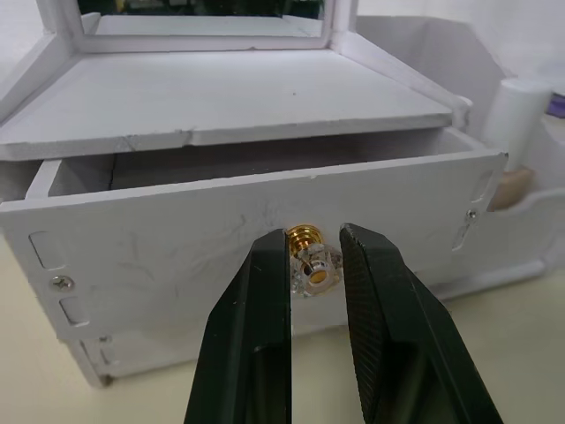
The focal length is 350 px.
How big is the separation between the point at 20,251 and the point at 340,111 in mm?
110

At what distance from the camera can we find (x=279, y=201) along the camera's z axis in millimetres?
92

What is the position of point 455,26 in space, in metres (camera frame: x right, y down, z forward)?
(0.137, -0.144, 0.268)

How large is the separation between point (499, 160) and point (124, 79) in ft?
0.527

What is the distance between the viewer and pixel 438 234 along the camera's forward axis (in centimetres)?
12.1

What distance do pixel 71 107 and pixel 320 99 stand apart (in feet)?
0.318

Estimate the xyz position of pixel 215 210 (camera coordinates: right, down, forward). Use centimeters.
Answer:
(-1.6, 0.0, 8.8)

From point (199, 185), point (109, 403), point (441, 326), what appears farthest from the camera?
point (109, 403)

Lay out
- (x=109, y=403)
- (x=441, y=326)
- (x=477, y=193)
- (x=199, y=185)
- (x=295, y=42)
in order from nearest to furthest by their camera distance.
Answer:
(x=441, y=326) → (x=199, y=185) → (x=477, y=193) → (x=109, y=403) → (x=295, y=42)

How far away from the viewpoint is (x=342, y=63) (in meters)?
0.202

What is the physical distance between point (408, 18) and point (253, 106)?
21.8 centimetres

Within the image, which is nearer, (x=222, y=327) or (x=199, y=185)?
(x=222, y=327)

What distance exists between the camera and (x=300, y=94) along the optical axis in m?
0.152

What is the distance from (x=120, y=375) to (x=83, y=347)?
31mm

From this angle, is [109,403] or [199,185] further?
[109,403]

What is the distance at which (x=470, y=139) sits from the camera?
0.413 feet

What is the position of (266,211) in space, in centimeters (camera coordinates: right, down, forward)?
(-0.4, 0.0, 9.2)

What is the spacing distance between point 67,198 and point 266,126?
64 millimetres

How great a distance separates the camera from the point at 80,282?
9.1cm

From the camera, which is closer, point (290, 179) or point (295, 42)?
point (290, 179)

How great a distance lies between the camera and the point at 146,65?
0.184m

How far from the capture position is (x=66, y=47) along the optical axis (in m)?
0.186

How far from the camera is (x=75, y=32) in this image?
0.628 feet
